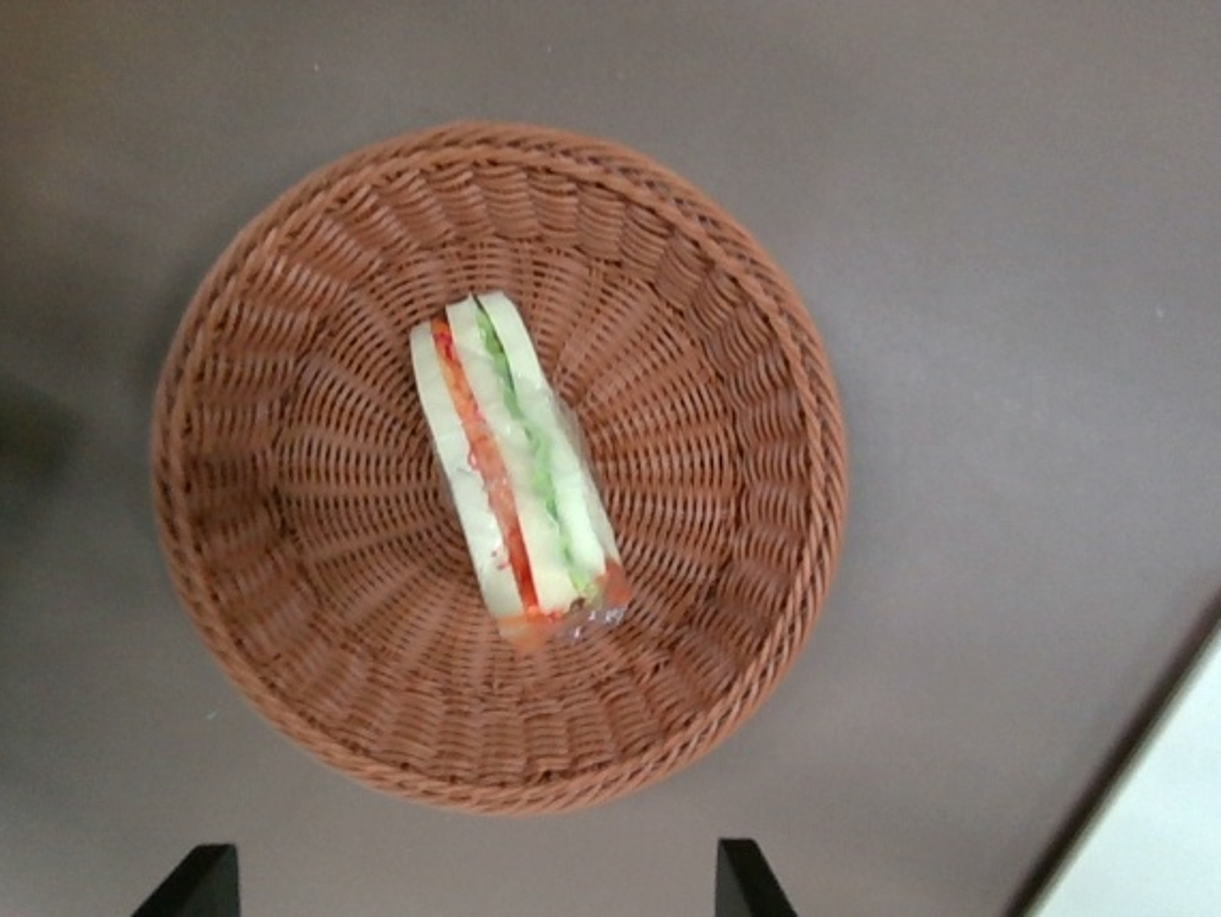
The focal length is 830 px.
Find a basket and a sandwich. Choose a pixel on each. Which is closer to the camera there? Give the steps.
Basket: at (729, 641), depth: about 38.1 cm
Sandwich: at (519, 474), depth: about 29.9 cm
Comparison: 29.9 < 38.1
Closer to the camera: sandwich
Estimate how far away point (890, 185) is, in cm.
37.5
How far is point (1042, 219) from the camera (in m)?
0.378
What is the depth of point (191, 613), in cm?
36.2
